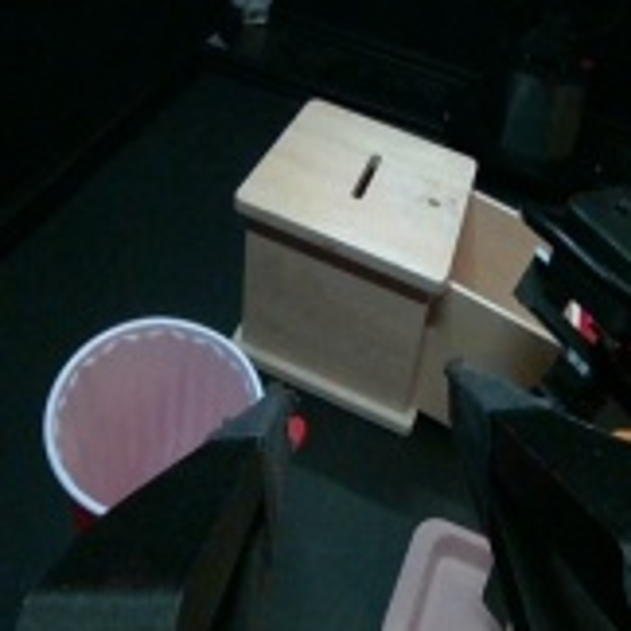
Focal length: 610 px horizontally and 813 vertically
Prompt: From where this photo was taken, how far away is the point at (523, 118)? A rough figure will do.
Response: It's 69 cm away.

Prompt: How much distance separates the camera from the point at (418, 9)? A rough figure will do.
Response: Somewhere near 92 cm.

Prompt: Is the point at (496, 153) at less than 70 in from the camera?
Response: yes

